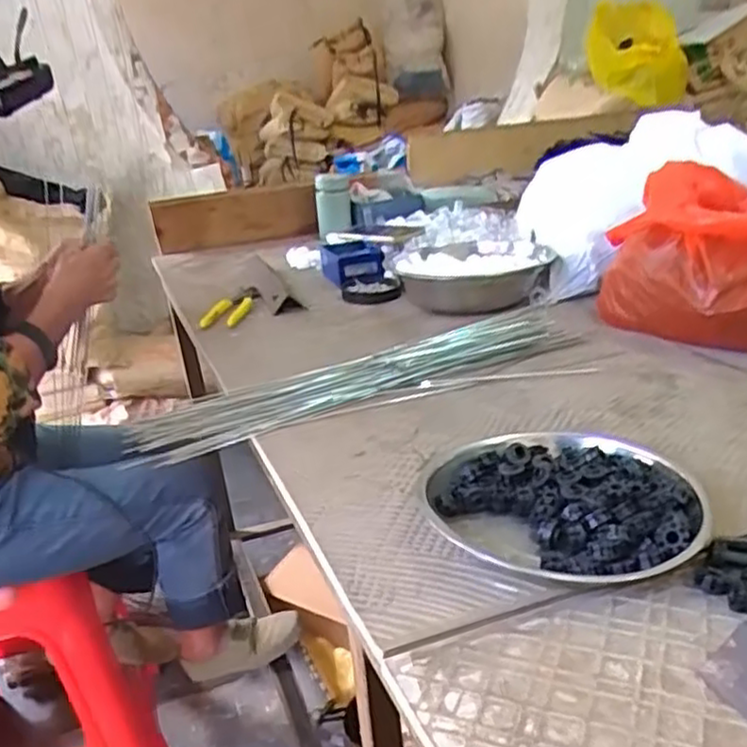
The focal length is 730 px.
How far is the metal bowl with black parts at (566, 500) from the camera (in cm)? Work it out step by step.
Opposite edges: (426, 509), (709, 509)
True size parallel to the image plane ≈ 19.5 cm
Apparent size = 709 - 426 = 283 px
Depth = focal length · true size / apparent size = 730 · 19.5 / 283 = 50.3 cm
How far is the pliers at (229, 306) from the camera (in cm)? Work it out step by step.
Opposite edges: (204, 330), (256, 288)
True size parallel to the image plane ≈ 9.3 cm
Apparent size = √((256 - 204)² + (330 - 288)²) = 67 px
Depth = focal length · true size / apparent size = 730 · 9.3 / 67 = 101.3 cm
